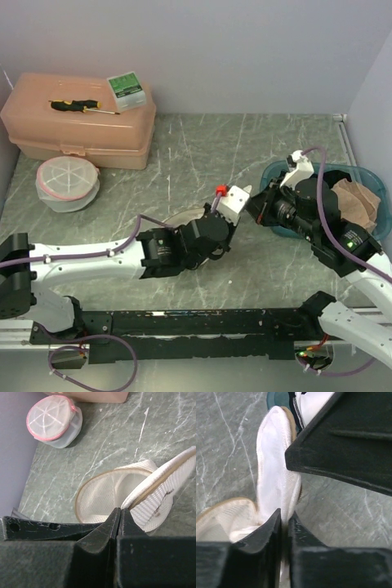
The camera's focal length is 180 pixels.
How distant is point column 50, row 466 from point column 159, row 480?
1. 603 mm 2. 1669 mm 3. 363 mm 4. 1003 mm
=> 1.
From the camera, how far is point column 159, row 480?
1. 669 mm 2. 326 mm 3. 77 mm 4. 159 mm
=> 4.
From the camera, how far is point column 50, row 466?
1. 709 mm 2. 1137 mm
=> 1.
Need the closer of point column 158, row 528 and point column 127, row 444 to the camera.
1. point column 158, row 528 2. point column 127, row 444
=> 1.
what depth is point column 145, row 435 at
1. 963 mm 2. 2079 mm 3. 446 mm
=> 3.
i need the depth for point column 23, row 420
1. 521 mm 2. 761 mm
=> 2.
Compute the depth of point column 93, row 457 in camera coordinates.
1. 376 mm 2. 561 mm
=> 2.
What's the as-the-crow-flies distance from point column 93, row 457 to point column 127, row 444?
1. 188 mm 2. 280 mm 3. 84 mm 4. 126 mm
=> 4.
